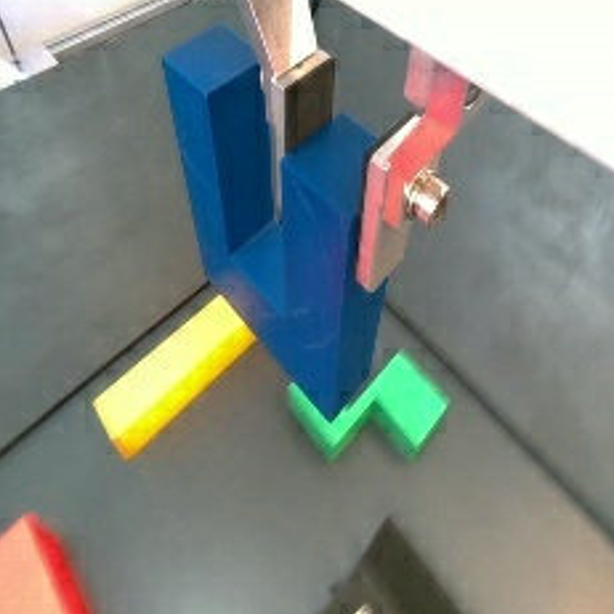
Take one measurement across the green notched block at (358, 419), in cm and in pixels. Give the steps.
Actual size ≈ 12.6 cm
Edges: (310, 435), (442, 393)
Size in the image = √((442 - 310)² + (435 - 393)²) = 139 px
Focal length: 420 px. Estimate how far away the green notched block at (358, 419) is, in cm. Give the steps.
Distance = focal length × actual size / size in the image = 420 × 12.6 / 139 = 38.1 cm
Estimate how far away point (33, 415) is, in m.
0.389
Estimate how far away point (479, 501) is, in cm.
37.3
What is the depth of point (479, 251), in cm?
42.7
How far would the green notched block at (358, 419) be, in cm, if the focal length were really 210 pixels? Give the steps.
Distance = focal length × actual size / size in the image = 210 × 12.6 / 139 = 19.0 cm
